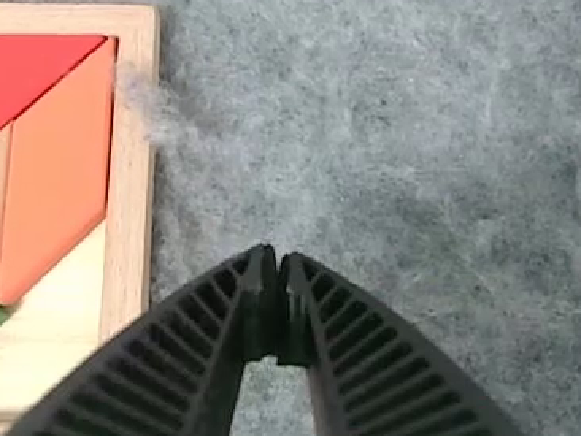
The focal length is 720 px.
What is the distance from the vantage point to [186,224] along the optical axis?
7.90 inches

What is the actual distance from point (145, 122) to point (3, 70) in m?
0.04

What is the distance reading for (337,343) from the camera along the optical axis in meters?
0.11

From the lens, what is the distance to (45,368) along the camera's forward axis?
194mm

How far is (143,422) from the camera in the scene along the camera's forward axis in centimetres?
9.1

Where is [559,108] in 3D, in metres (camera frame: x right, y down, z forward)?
(0.077, -0.031, 0.205)

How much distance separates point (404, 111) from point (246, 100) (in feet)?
0.15

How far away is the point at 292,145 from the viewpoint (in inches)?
8.03

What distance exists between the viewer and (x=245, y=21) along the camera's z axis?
211mm

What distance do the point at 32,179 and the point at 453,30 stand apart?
5.02 inches

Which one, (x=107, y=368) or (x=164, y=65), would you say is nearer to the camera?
(x=107, y=368)

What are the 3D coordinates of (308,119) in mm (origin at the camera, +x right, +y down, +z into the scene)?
(5, -28, 205)

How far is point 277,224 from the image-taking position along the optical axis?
0.20 metres

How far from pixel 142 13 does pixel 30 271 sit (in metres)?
0.08

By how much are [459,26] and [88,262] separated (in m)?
0.13

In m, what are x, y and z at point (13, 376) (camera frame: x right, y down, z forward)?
(-0.072, 0.041, 0.194)

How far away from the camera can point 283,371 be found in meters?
0.19

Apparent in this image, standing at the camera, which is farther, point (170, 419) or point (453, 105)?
point (453, 105)

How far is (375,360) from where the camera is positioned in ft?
0.33

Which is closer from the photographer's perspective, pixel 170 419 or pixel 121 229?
pixel 170 419
